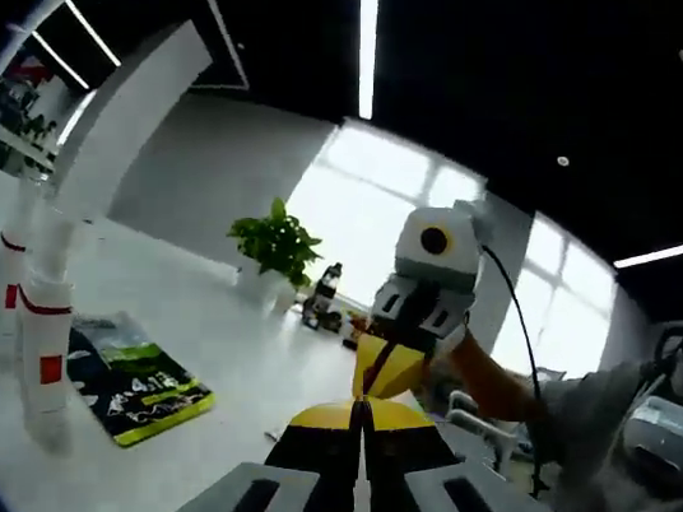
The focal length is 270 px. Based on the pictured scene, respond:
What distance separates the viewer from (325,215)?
2523 mm

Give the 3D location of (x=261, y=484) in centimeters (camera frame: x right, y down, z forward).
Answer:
(-2.1, 5.5, 4.6)

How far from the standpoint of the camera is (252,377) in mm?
300

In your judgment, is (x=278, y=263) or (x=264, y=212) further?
(x=264, y=212)

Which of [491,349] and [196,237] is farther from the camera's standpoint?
[196,237]

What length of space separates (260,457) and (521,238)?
2.946 m

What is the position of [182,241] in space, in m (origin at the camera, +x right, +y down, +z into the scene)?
(-1.655, -0.178, 2.476)

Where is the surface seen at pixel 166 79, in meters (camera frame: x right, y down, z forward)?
(-1.749, -1.777, 1.824)

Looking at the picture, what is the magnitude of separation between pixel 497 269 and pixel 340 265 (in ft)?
6.673

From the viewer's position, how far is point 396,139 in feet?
8.755

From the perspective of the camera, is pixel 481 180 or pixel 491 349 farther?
pixel 481 180

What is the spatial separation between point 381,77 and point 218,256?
2293 millimetres

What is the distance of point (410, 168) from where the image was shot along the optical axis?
259.1 centimetres

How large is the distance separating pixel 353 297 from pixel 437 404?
3.880ft

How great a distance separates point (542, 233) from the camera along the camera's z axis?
92.37 inches

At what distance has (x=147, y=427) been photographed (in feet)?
0.382

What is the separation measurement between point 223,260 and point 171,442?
2520 millimetres

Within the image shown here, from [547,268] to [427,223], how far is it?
9.624 feet

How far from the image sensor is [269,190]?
255.0 cm

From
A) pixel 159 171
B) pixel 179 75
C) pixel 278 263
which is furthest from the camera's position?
pixel 159 171

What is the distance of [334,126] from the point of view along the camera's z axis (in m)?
2.679

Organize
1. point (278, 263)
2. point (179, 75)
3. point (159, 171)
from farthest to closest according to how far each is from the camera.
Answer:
point (159, 171) > point (179, 75) > point (278, 263)

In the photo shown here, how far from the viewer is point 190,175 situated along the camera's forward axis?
2.631 m
